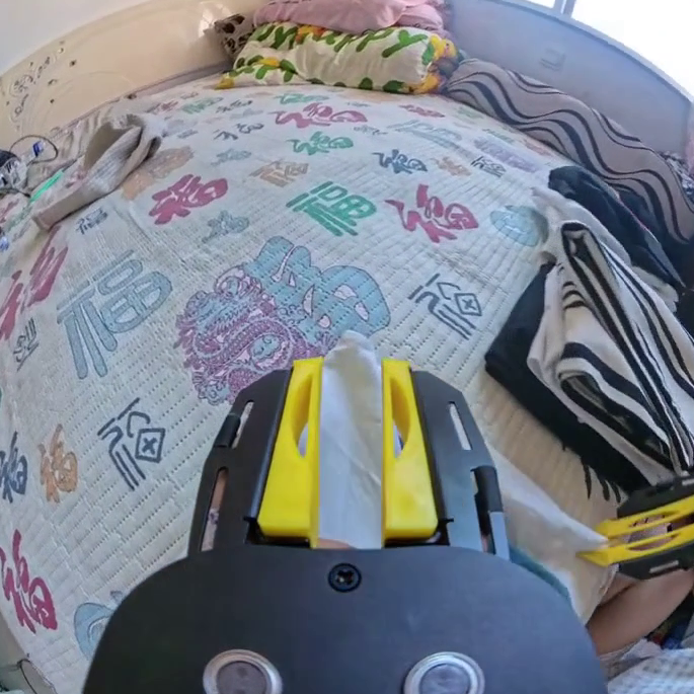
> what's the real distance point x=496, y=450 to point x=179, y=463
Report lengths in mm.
270 millimeters.
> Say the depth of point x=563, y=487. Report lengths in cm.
20.6 centimeters.
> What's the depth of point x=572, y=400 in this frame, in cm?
19.7 centimeters.
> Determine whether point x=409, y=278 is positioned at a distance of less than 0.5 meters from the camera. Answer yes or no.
Yes.
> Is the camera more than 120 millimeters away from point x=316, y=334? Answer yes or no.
Yes.
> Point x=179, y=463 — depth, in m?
0.197 meters.
